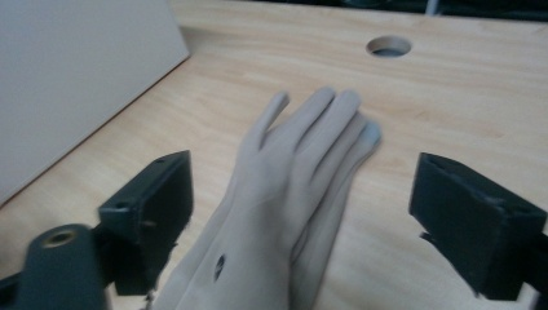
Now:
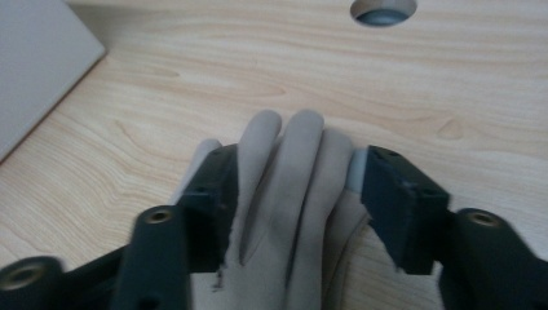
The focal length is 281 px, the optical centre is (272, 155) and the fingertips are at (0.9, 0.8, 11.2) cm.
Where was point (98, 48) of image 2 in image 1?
[186, 52]
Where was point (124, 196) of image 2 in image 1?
[205, 139]
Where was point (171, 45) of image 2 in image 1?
[238, 56]
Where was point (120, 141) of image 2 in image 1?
[201, 109]
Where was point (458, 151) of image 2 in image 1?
[424, 128]
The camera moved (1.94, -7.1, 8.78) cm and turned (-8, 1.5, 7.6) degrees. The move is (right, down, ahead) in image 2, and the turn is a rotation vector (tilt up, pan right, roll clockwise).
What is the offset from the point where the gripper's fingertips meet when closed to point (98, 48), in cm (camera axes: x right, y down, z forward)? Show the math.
Same point in image 1: (186, 52)
Lens distortion: small
Corrected for the turn = (186, 52) rotated by (8, -1.5, -7.6) degrees = (156, 18)
Disparity in x = 156 - 98 = 58 px
Pixels from centre = 156 - 272 = -116 px
Depth = (focal length * move right - pixels from centre * move ahead) / disparity = (281 * 1.94 - (-116) * 8.78) / 58 = (545.14 - (-1018.48)) / 58 = 1563.62 / 58 = 27.0 cm
Right of the camera ≈ -16.9 cm
Down from the camera ≈ -10.4 cm
From the fingertips = (right, down, depth) - fingertips = (-16.9, -10.4, 27.0) - (0.9, 0.8, 11.2) = (-17.8, -11.2, 15.8) cm
Between the fingers? no
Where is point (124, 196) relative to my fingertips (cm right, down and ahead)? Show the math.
Same point in image 1: (205, 139)
Lens distortion: small
Corrected for the turn = (205, 139) rotated by (8, -1.5, -7.6) degrees = (192, 109)
Disparity in y = 109 - 196 = -87 px
Pixels from centre = 109 - 155 = -46 px
Depth = (focal length * move down - pixels from centre * move ahead) / disparity = (281 * (-7.1) - (-46) * 8.78) / (-87) = (-1995.1 - (-403.88)) / (-87) = -1591.22 / (-87) = 18.3 cm
Right of the camera = (x - centre x) * depth / focal length = (124 - 272) * 18.3 / 281 = -9.6 cm
Down from the camera = (y - centre y) * depth / focal length = (196 - 155) * 18.3 / 281 = 2.7 cm
From the fingertips = (right, down, depth) - fingertips = (-9.6, 2.7, 18.3) - (0.9, 0.8, 11.2) = (-10.5, 1.9, 7.1) cm
Between the fingers? no
